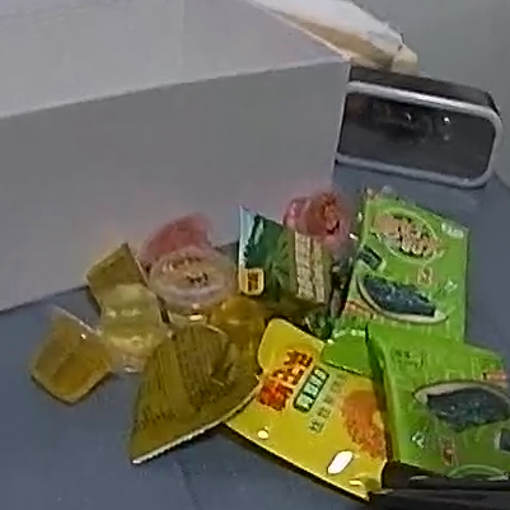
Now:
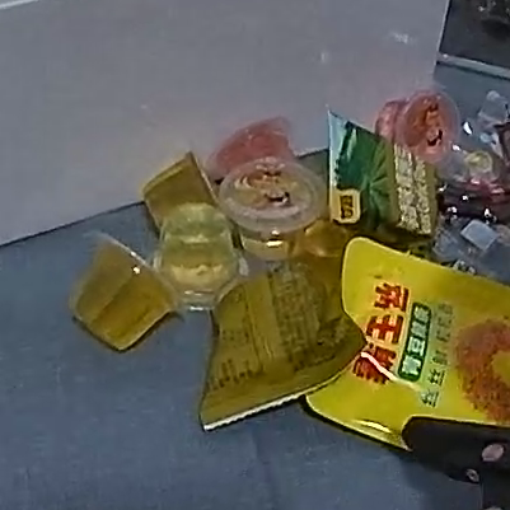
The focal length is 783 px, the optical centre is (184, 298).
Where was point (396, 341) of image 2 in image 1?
[292, 386]
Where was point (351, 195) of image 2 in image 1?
[256, 272]
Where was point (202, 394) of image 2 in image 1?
[131, 435]
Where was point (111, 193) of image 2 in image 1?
[60, 278]
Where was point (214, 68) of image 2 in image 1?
[145, 172]
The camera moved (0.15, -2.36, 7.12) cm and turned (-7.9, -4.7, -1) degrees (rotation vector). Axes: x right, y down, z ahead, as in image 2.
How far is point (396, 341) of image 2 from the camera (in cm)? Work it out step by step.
Match in image 1: (292, 386)
Lens distortion: too large to triangulate
Depth ≈ 29.8 cm
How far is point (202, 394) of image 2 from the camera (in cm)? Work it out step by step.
Match in image 1: (131, 435)
Lens distortion: small
Corrected for the turn = (131, 435) rotated by (7.9, 4.7, 1) degrees = (194, 325)
Disparity in y = 325 − 394 = -69 px
Pixels from centre = 325 − 298 = 27 px
Depth = (focal length × move down − pixels from centre × move ahead) / disparity = (783 × (-2.36) − 27 × 7.12) / (-69) = (-1847.88 − 192.24) / (-69) = -2040.12 / (-69) = 29.6 cm
